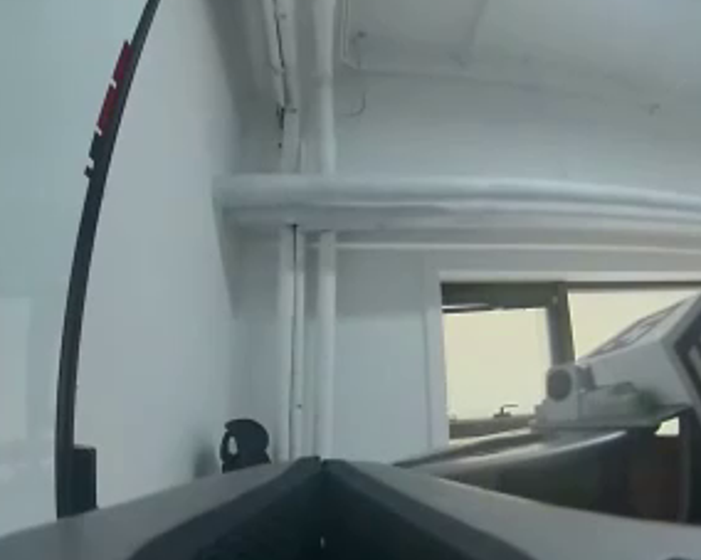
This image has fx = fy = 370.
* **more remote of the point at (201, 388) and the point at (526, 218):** the point at (526, 218)
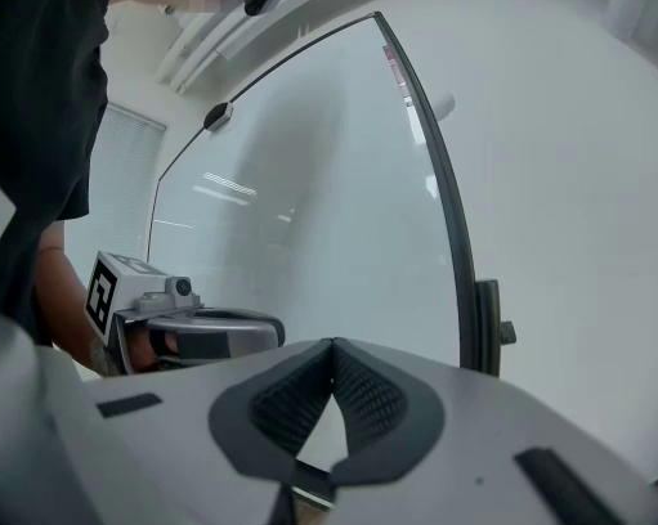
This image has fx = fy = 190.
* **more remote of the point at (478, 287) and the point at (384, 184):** the point at (384, 184)
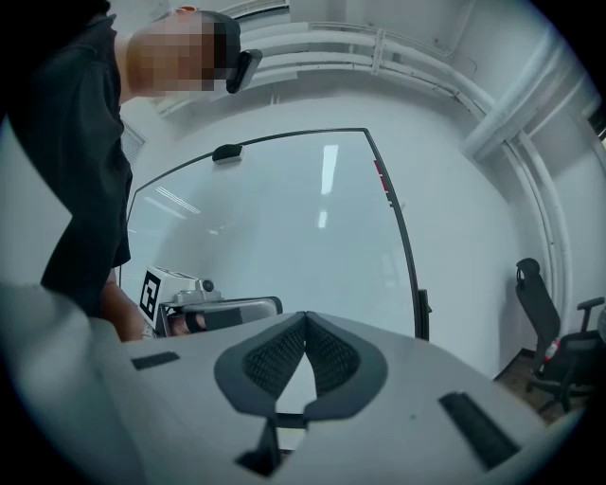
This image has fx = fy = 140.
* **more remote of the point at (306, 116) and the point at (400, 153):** the point at (306, 116)
